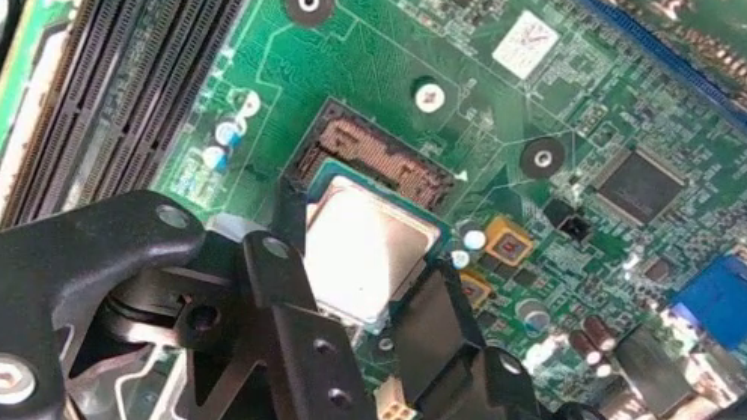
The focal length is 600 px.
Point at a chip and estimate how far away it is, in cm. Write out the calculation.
Pixel: (639, 188)
Opposite edges: (619, 213), (657, 163)
Size in the image = √((657 − 619)² + (213 − 163)²) = 63 px
Real size ≈ 1.6 cm
Depth = focal length × real size ÷ size in the image = 600 × 1.6 ÷ 63 = 15.2 cm
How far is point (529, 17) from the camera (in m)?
0.145
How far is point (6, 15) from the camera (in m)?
0.113
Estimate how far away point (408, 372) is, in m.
0.141
